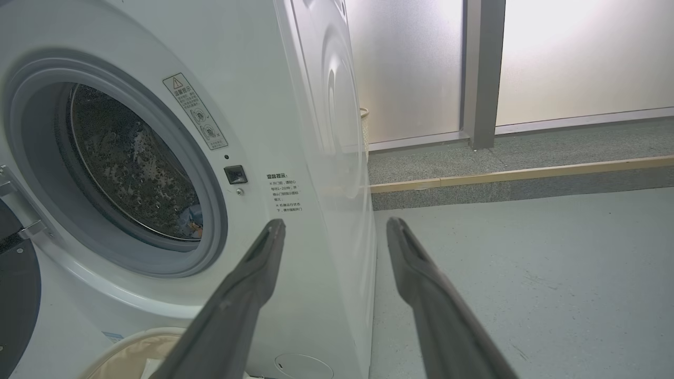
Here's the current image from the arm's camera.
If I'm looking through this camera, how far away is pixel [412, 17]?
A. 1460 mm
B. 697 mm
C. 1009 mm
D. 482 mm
C

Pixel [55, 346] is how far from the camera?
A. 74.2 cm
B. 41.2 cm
A

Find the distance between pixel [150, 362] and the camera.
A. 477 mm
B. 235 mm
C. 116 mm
A

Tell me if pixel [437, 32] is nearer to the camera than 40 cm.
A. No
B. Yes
A

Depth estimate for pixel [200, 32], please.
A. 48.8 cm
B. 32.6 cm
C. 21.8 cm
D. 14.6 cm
C

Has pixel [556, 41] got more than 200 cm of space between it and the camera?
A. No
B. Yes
A

